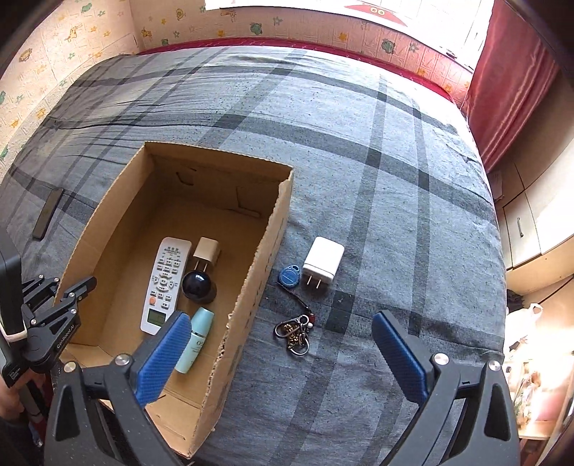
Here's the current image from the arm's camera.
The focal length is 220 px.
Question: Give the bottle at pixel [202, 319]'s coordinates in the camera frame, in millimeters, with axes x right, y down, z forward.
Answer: (-94, 82, 236)

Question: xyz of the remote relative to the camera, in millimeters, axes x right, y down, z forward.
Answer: (-146, 8, 265)

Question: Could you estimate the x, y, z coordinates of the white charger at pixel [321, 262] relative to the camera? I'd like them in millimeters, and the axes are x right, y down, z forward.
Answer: (49, 18, 275)

